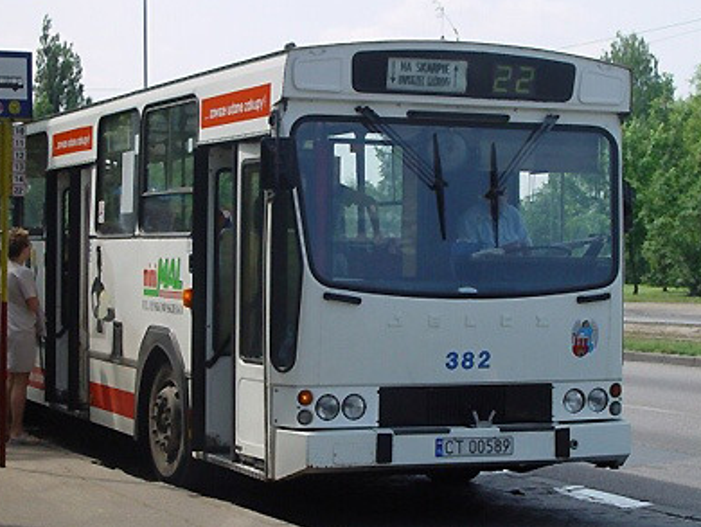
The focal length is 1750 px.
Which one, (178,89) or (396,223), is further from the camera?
(178,89)

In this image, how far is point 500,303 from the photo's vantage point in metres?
11.2

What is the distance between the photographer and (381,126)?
36.3ft

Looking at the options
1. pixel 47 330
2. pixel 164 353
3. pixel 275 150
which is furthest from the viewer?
pixel 47 330

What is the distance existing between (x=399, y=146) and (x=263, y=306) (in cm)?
133

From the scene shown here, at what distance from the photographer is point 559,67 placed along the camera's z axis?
38.0ft

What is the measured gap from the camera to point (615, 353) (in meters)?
11.5

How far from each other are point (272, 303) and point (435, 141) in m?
1.48

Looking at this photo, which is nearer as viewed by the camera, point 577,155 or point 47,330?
point 577,155

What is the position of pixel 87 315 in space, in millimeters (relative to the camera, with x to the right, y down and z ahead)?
(-2276, 450, 15193)

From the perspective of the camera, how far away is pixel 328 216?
10.9m

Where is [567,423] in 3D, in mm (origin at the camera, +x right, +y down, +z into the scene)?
(1393, 1029, 11272)

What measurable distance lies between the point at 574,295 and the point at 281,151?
85.7 inches

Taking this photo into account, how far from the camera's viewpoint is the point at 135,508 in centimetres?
1099

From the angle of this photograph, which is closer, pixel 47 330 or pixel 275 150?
pixel 275 150

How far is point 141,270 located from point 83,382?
6.95 ft

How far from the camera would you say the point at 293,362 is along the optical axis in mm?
10797

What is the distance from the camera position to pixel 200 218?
1221cm

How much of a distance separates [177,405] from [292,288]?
2113 millimetres

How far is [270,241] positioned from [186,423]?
78.4 inches

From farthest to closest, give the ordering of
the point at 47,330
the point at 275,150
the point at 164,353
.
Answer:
the point at 47,330, the point at 164,353, the point at 275,150

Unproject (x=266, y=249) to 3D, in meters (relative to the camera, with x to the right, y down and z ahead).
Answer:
(-0.52, -0.09, 11.01)

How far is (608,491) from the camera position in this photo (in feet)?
42.6
